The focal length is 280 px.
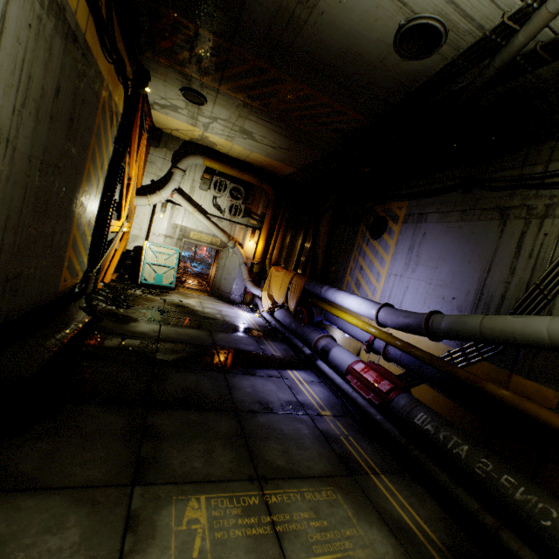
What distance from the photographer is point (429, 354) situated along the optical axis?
5.65 m

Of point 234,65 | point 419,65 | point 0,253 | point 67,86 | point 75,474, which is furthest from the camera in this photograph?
point 234,65

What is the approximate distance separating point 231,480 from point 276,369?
155 inches

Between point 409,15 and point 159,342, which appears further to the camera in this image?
point 159,342

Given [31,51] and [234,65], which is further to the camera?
[234,65]

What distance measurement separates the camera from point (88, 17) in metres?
4.32

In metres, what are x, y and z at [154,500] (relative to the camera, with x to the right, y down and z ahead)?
(-1.34, 2.37, 2.99)

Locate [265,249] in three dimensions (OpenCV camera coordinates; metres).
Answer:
(-0.73, -1.62, 15.03)

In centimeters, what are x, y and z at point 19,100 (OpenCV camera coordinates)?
(-298, -206, 321)

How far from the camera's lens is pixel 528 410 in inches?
157

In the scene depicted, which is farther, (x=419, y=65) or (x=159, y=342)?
(x=159, y=342)

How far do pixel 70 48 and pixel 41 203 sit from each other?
88.8 inches

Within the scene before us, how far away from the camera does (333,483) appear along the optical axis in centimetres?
394

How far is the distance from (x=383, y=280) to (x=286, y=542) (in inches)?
282

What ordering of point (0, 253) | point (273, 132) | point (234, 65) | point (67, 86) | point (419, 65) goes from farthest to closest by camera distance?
point (273, 132)
point (234, 65)
point (419, 65)
point (67, 86)
point (0, 253)

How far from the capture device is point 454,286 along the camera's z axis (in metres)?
6.58

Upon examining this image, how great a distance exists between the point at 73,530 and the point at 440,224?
8566 mm

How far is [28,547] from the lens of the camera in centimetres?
231

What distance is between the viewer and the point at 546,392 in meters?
4.68

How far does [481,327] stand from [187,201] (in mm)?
12545

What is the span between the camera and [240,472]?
3.68m

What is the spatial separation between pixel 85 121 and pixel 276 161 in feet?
29.1

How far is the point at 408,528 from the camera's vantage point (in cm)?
353
